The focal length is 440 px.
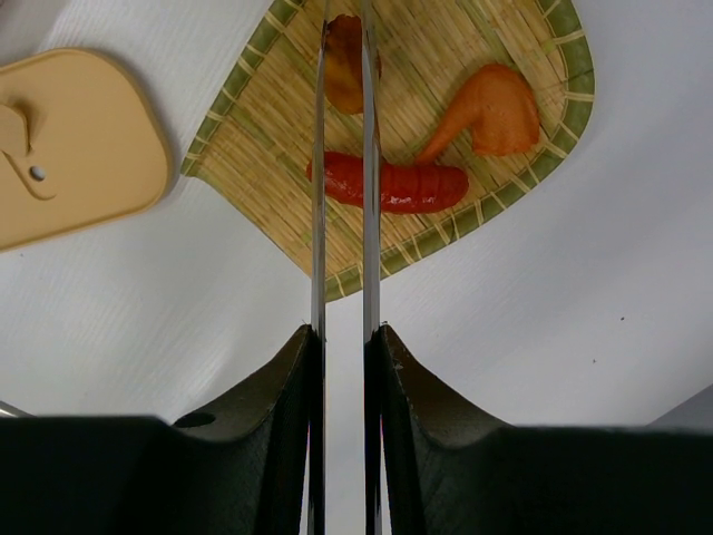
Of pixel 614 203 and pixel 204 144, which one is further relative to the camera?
pixel 614 203

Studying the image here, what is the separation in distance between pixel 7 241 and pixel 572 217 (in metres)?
0.40

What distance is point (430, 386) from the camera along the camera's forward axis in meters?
0.09

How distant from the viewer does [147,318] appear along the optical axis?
1.117ft

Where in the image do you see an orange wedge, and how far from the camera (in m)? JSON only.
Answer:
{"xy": [490, 112], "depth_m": 0.239}

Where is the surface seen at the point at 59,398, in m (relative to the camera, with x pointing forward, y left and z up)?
(0.383, 0.263, -0.113)

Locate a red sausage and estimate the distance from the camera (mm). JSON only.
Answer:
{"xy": [390, 186], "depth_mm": 254}

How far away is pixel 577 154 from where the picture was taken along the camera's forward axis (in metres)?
0.28

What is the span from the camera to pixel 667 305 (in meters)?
0.33

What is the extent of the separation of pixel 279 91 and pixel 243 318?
0.566ft

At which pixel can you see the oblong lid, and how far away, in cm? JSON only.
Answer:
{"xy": [67, 145], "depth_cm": 27.3}

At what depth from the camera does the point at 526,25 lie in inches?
8.87

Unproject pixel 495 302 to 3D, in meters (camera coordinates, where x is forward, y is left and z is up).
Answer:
(0.329, -0.105, -0.024)

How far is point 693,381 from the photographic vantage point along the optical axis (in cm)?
36.4

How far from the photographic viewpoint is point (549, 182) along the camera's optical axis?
285 millimetres

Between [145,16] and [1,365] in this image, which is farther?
[1,365]

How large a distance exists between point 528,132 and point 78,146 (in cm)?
27.4

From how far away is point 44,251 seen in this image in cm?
31.4

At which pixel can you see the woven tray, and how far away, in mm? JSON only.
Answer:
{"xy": [267, 156], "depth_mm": 260}

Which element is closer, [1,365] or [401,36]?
[401,36]

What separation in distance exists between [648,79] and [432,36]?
5.21 inches
